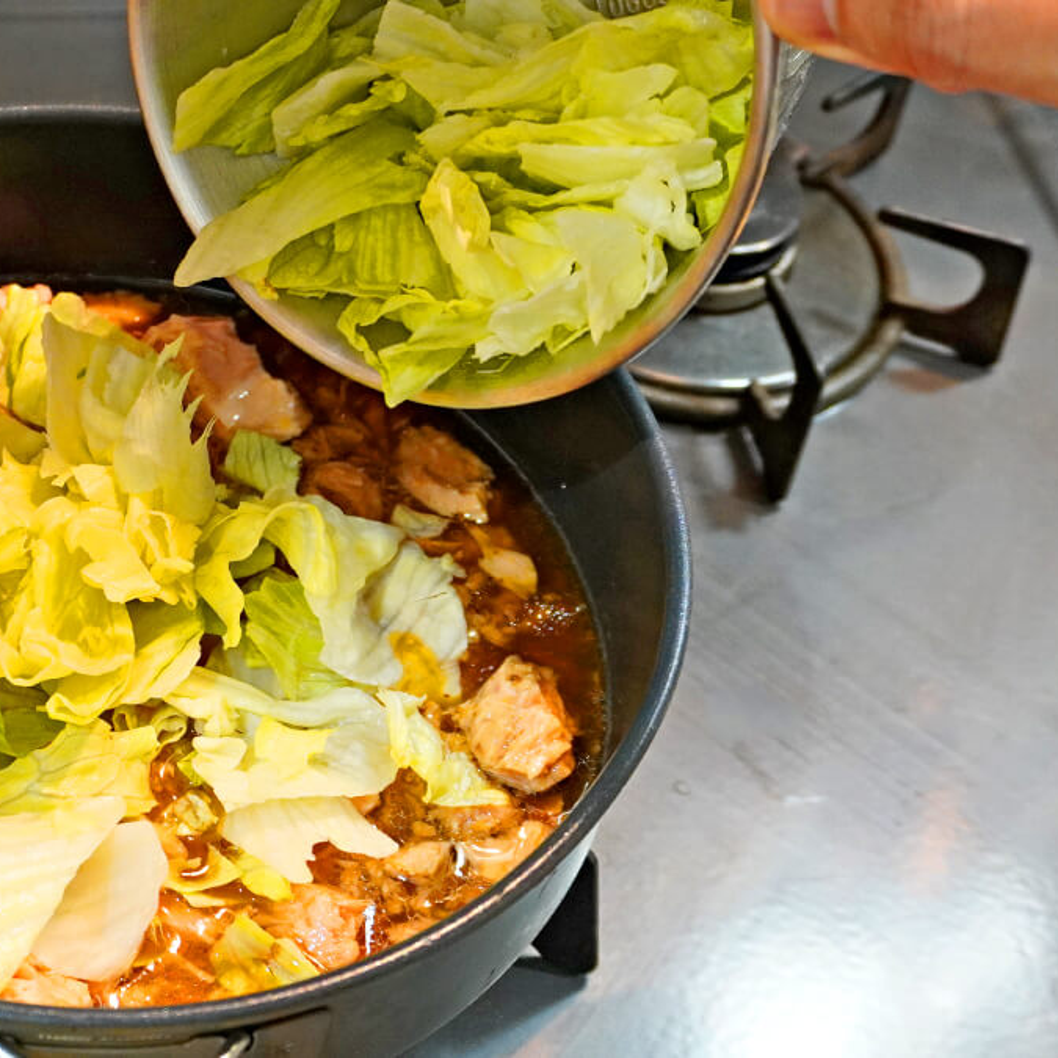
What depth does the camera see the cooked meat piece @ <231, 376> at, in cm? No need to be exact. Somewhere near 63 cm.
